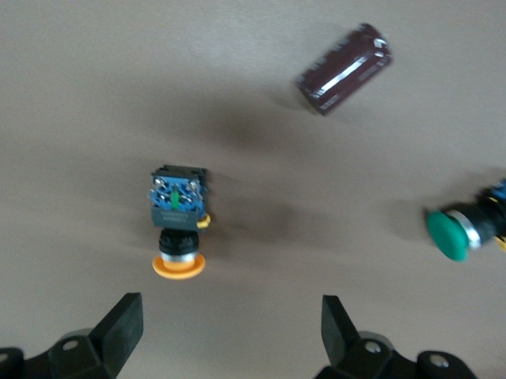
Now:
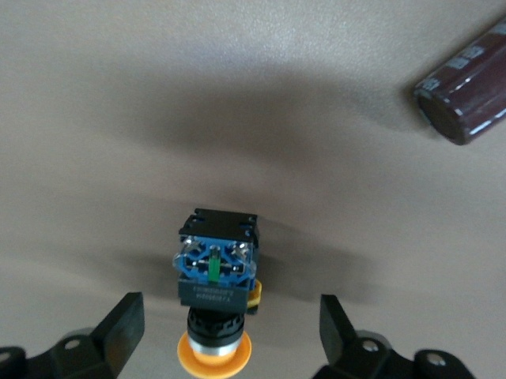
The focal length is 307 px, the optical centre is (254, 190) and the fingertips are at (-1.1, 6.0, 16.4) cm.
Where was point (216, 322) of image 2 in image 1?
[177, 238]
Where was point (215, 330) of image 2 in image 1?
[177, 243]
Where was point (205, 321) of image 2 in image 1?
[170, 238]
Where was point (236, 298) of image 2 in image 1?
[190, 219]
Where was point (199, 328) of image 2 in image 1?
[166, 243]
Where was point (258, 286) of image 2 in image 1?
[207, 216]
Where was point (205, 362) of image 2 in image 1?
[171, 268]
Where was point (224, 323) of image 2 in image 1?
[183, 239]
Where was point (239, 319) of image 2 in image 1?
[194, 238]
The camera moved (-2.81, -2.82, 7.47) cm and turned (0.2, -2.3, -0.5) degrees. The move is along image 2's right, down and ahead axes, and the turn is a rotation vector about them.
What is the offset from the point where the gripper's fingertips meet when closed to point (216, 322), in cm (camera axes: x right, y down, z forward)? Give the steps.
Same point in image 1: (177, 238)
Lens distortion: small
Without the rotation = (177, 238) rotated by (-0.2, 2.3, 0.5) degrees = (190, 238)
Parallax in y = 238 - 322 = -84 px
Pixels from centre = 238 - 190 = 48 px
Depth = (focal length * move down - pixels from centre * move ahead) / parallax = (307 * (-2.82) - 48 * 7.47) / (-84) = (-865.74 - 358.56) / (-84) = -1224.3 / (-84) = 14.6 cm
Right of the camera = (x - centre x) * depth / focal length = (216 - 254) * 14.6 / 307 = -1.8 cm
Down from the camera = (y - centre y) * depth / focal length = (322 - 190) * 14.6 / 307 = 6.3 cm
Offset = (right, down, depth) - fingertips = (-1.8, 6.3, 14.6) - (-1.1, 6.0, 16.4) = (-0.7, 0.3, -1.8) cm
Between the fingers? yes
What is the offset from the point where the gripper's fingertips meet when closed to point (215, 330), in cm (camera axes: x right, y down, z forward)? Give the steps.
Same point in image 1: (177, 243)
Lens distortion: small
Without the rotation = (177, 243) rotated by (-0.2, 2.3, 0.5) degrees = (189, 243)
Parallax in y = 243 - 330 = -87 px
Pixels from centre = 243 - 190 = 53 px
Depth = (focal length * move down - pixels from centre * move ahead) / parallax = (307 * (-2.82) - 53 * 7.47) / (-87) = (-865.74 - 395.91) / (-87) = -1261.65 / (-87) = 14.5 cm
Right of the camera = (x - centre x) * depth / focal length = (215 - 254) * 14.5 / 307 = -1.8 cm
Down from the camera = (y - centre y) * depth / focal length = (330 - 190) * 14.5 / 307 = 6.6 cm
Offset = (right, down, depth) - fingertips = (-1.8, 6.6, 14.5) - (-1.1, 6.0, 16.4) = (-0.7, 0.6, -1.9) cm
Between the fingers? yes
